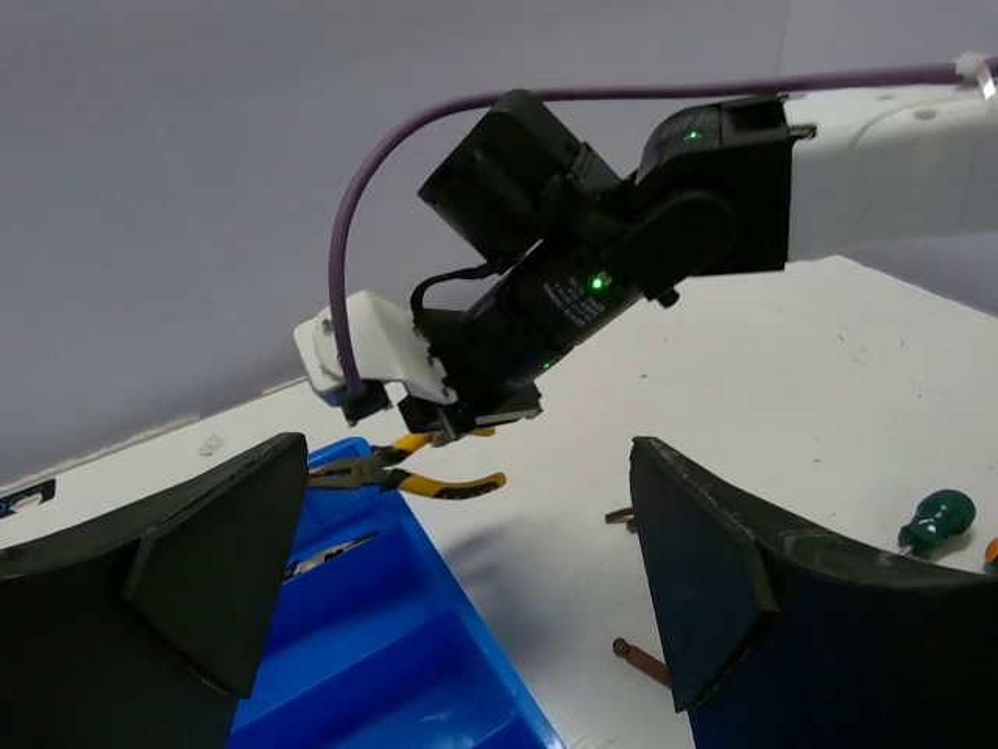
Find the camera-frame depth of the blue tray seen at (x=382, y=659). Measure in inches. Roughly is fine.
15 in.
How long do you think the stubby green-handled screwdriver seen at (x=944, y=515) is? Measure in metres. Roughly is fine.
0.06 m.
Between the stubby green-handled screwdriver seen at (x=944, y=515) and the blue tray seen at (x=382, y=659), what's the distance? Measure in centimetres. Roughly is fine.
43 cm.
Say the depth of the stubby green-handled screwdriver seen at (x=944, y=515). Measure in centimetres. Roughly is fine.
46 cm.
